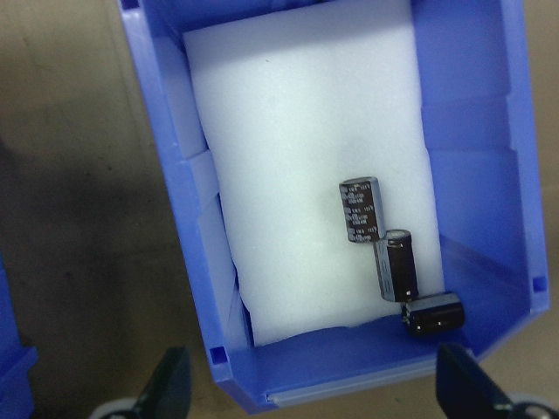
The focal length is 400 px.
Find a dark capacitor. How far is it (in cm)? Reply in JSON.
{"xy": [360, 192], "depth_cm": 29.9}
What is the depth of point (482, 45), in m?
0.231
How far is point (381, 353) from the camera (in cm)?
30.5
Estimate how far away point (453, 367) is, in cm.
13.1
